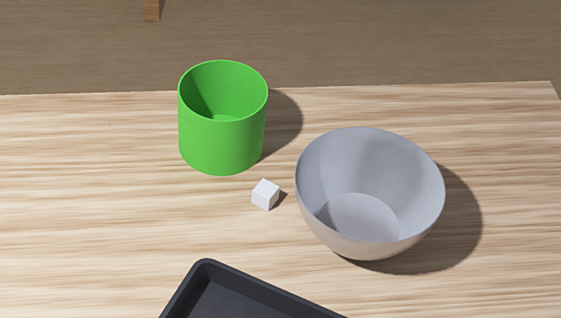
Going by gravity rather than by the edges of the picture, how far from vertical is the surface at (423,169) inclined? about 14 deg
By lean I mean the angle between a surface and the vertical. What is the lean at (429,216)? about 22 deg
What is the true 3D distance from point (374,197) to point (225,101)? about 22.4 cm
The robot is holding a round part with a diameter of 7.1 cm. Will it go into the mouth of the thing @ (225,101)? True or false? true
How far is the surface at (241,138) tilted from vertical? about 0 deg
